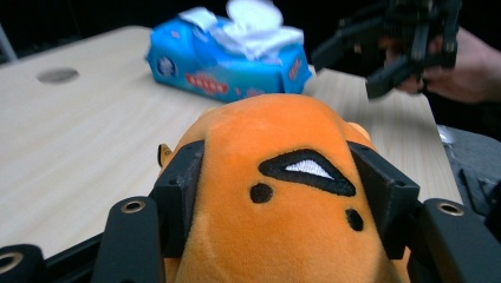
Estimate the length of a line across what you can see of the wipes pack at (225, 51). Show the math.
Actual size ≈ 21.1 cm
Endpoints: (147, 61), (302, 42)
Size in pixels = sqrt((302 - 147)^2 + (61 - 42)^2) = 156 px
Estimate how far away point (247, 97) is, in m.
0.32
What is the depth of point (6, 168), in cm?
22.7
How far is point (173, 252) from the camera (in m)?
0.07
